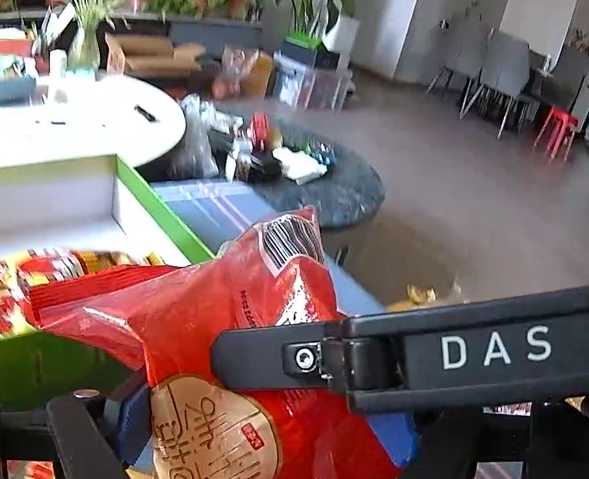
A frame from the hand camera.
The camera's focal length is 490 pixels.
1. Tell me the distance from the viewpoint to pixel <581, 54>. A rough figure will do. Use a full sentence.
The photo places pixel <581, 54> at a depth of 460 centimetres.
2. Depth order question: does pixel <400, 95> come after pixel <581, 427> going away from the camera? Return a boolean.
true
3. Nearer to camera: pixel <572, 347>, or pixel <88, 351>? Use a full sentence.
Between pixel <572, 347> and pixel <88, 351>, the lens is nearest to pixel <572, 347>.
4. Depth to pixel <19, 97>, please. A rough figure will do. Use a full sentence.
The distance between the lens and pixel <19, 97> is 90 centimetres.
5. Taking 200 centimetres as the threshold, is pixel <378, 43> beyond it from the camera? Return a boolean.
true
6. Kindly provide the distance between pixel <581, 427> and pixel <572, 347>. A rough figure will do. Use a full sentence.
Pixel <581, 427> and pixel <572, 347> are 3 centimetres apart.
